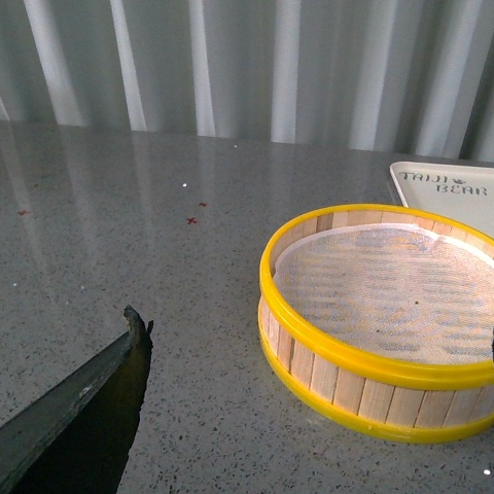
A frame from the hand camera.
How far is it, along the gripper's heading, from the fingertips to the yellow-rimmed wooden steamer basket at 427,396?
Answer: The yellow-rimmed wooden steamer basket at 427,396: 91 mm.
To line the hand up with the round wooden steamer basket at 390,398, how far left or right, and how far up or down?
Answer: Move 58 mm right and 131 mm down to align with the round wooden steamer basket at 390,398.
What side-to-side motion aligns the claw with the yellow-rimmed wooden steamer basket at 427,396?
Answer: Approximately 79 mm right.
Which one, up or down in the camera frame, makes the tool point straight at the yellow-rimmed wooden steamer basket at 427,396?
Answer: Shift down, then it points at the yellow-rimmed wooden steamer basket at 427,396.
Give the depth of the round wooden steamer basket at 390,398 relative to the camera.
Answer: Around 248 mm.
